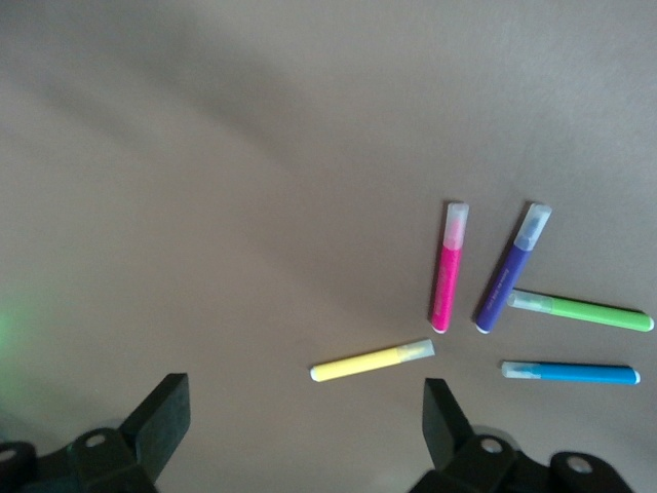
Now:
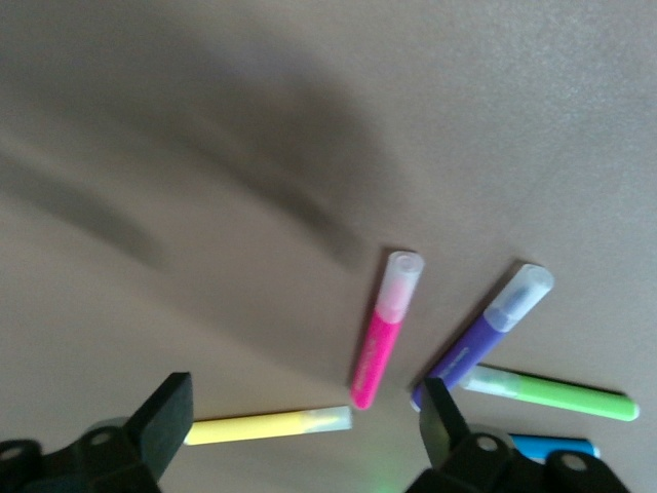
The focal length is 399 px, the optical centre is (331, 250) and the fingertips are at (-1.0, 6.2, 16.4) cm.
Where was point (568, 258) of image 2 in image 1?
[560, 196]
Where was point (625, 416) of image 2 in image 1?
[643, 327]
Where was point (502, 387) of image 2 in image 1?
[539, 304]
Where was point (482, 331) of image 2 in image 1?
[514, 254]
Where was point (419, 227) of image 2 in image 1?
[463, 184]
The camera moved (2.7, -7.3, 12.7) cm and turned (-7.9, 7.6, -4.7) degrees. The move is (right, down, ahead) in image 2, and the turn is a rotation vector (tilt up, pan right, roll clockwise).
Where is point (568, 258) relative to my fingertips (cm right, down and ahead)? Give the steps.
In image 1: (560, 196)
Lens distortion: small
Without the rotation = (560, 196) rotated by (7.9, -7.6, 4.7) degrees = (504, 160)
Shift in y = 160 - 258 = -98 px
Pixels from centre = 160 - 250 = -90 px
Depth = (focal length * move down - pixels from centre * move ahead) / shift = (399 * (-7.3) - (-90) * 12.7) / (-98) = (-2912.7 - (-1143)) / (-98) = -1769.7 / (-98) = 18.1 cm
Right of the camera: about 10.9 cm
Down from the camera: about 0.3 cm
Offset = (right, down, depth) - fingertips = (10.9, 0.3, 18.1) - (-1.0, 6.2, 16.4) = (11.9, -5.9, 1.7) cm
Would the fingertips close on that exact spot? no
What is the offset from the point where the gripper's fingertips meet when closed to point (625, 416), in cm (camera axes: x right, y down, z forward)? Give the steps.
In image 1: (643, 327)
Lens distortion: small
Without the rotation = (643, 327) rotated by (7.9, -7.6, 4.7) degrees = (556, 288)
Shift in y = 288 - 416 = -128 px
Pixels from centre = 288 - 250 = 38 px
Depth = (focal length * move down - pixels from centre * move ahead) / shift = (399 * (-7.3) - 38 * 12.7) / (-128) = (-2912.7 - 482.6) / (-128) = -3395.3 / (-128) = 26.5 cm
Right of the camera: about 19.8 cm
Down from the camera: about 11.1 cm
Offset = (right, down, depth) - fingertips = (19.8, 11.1, 26.5) - (-1.0, 6.2, 16.4) = (20.8, 4.9, 10.1) cm
Would the fingertips close on that exact spot? no
